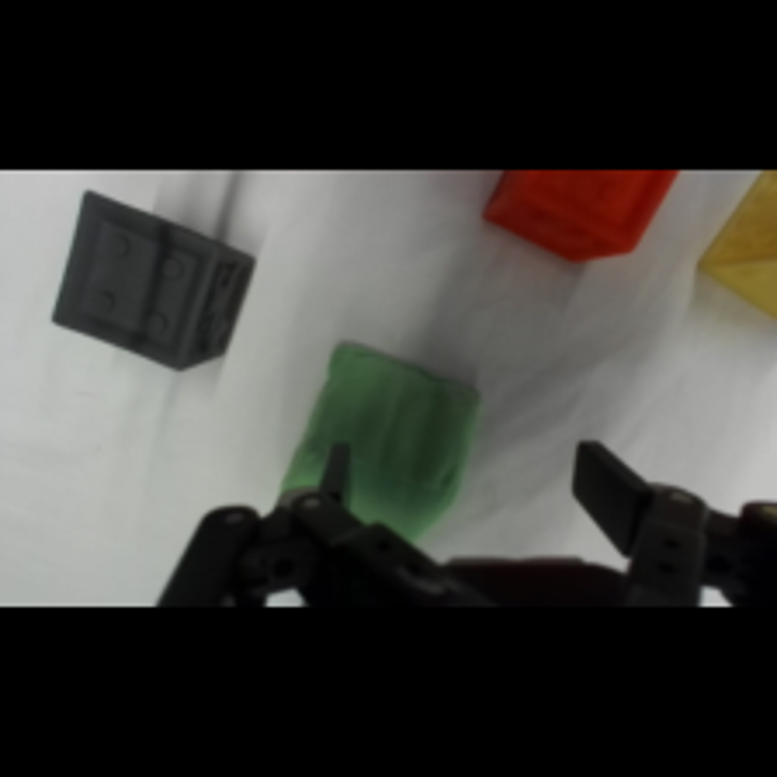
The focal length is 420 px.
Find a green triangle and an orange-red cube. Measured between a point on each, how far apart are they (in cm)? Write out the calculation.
Green triangle: at (390, 435), depth ~ 19.7 cm
Orange-red cube: at (574, 206), depth ~ 16.6 cm
Gap across the image ~ 11.9 cm
Depth gap = 19.7 - 16.6 = 3.1 cm
Straight-line distance = sqrt(gap across the image**2 + depth gap**2) = sqrt(11.9**2 + 3.1**2) = 12.3 cm
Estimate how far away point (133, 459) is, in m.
0.237
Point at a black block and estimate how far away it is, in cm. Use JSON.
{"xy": [147, 282], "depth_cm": 17.2}
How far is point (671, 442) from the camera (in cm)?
24.0
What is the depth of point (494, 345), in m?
0.227
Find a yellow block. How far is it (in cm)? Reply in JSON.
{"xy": [750, 261], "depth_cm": 19.0}
